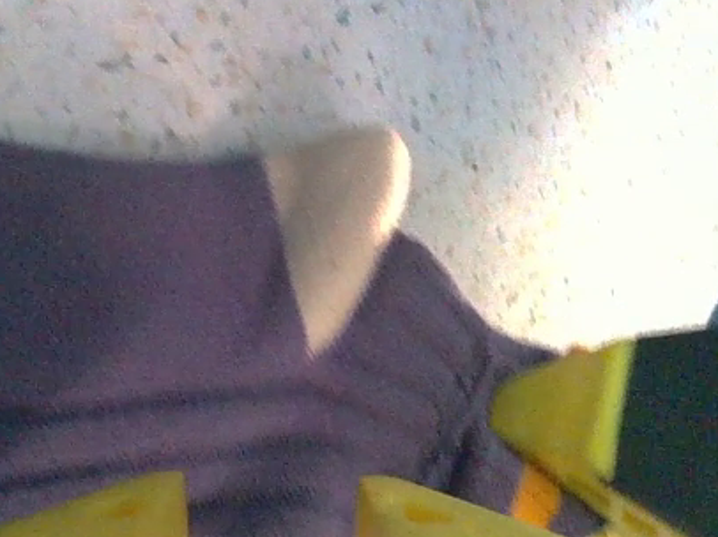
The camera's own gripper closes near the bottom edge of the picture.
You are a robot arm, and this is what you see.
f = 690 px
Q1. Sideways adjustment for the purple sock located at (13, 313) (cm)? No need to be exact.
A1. 4 centimeters to the left

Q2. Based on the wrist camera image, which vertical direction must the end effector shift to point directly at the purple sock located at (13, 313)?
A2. up

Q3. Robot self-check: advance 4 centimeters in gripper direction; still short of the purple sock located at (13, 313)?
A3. no

